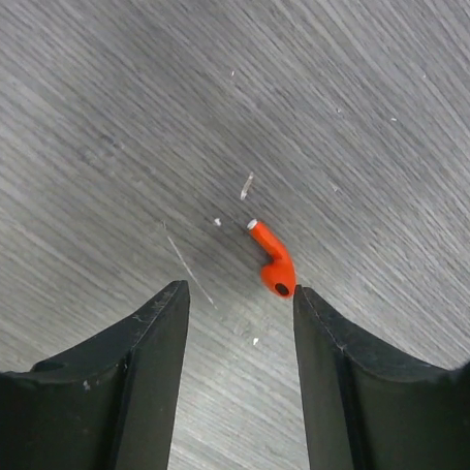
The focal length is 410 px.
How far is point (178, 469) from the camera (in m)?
0.186
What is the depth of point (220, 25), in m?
0.136
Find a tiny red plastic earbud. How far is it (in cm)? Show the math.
Location: (278, 275)
Edges: (264, 224), (284, 296)
Apparent size = sqrt((284 - 264)^2 + (296 - 224)^2) = 75 px
Real size: about 3.0 cm
Depth = focal length * real size / apparent size = 410 * 3.0 / 75 = 16.4 cm
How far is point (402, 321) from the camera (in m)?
0.183
